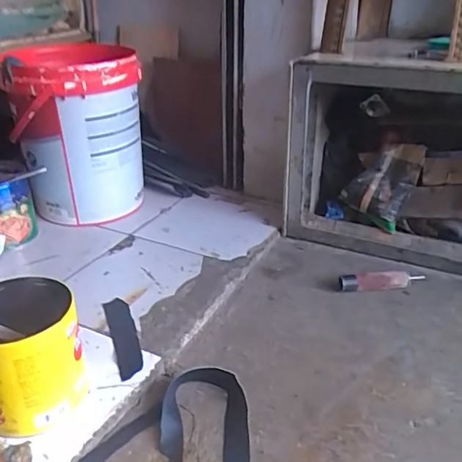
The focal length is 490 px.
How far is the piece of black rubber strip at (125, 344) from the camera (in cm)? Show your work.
Edge pixels: (114, 298), (133, 375)
Real span across the view ~ 13.4 cm
Span in pixels = sqrt((133 - 114)**2 + (375 - 298)**2) = 79 px
Depth = focal length * real span / span in pixels = 490 * 13.4 / 79 = 83.1 cm
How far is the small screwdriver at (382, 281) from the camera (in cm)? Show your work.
Edge pixels: (338, 284), (426, 277)
Real span across the view ~ 17.4 cm
Span in pixels = sqrt((426 - 338)**2 + (284 - 277)**2) = 88 px
Depth = focal length * real span / span in pixels = 490 * 17.4 / 88 = 96.9 cm
